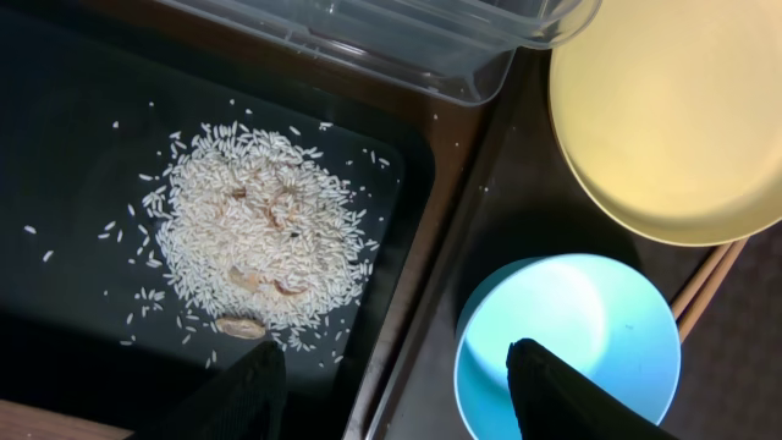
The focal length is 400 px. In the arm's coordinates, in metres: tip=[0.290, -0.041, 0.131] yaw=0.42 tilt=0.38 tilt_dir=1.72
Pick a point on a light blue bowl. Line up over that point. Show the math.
Light blue bowl: at (574, 301)
Spot straight below the gripper: (367, 257)
Gap right in the image ≈ 0.127 m
Gap up in the image ≈ -0.028 m
Image right, in the arm's axes = (cos(yaw), sin(yaw)) = (cos(0.42), sin(0.42)) = (0.913, 0.408)
Image up, in the arm's axes = (-sin(yaw), cos(yaw)) = (-0.408, 0.913)
Move = gap right · image right + gap up · image up = 0.127 · (0.913, 0.408) + (-0.028) · (-0.408, 0.913) = (0.127, 0.026) m
Target = tip + move = (0.290, -0.041) + (0.127, 0.026) = (0.417, -0.015) m
Length of the move = √(0.127² + 0.026²) = 0.130 m
Lined up to begin with (within 0.02 m)? 0.130 ≥ 0.02, so no
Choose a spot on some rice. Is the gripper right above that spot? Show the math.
Rice: at (259, 221)
Spot straight below the gripper: (367, 257)
Gap right in the image ≈ -0.058 m
Gap up in the image ≈ 0.022 m
Image right, in the arm's axes = (cos(yaw), sin(yaw)) = (cos(0.42), sin(0.42)) = (0.913, 0.408)
Image up, in the arm's axes = (-sin(yaw), cos(yaw)) = (-0.408, 0.913)
Move = gap right · image right + gap up · image up = -0.058 · (0.913, 0.408) + 0.022 · (-0.408, 0.913) = (-0.062, -0.004) m
Target = tip + move = (0.290, -0.041) + (-0.062, -0.004) = (0.228, -0.045) m
Length of the move = √((-0.062)² + (-0.004)²) = 0.062 m
Lined up (within 0.02 m)? 0.062 ≥ 0.02, so no
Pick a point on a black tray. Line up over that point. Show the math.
Black tray: at (77, 86)
Spot straight below the gripper: (367, 257)
Gap right in the image ≈ -0.153 m
Gap up in the image ≈ 0.094 m
Image right, in the arm's axes = (cos(yaw), sin(yaw)) = (cos(0.42), sin(0.42)) = (0.913, 0.408)
Image up, in the arm's axes = (-sin(yaw), cos(yaw)) = (-0.408, 0.913)
Move = gap right · image right + gap up · image up = -0.153 · (0.913, 0.408) + 0.094 · (-0.408, 0.913) = (-0.178, 0.023) m
Target = tip + move = (0.290, -0.041) + (-0.178, 0.023) = (0.112, -0.018) m
Length of the move = √((-0.178)² + 0.023²) = 0.179 m
Lined up to begin with (within 0.02 m)? 0.179 ≥ 0.02, so no
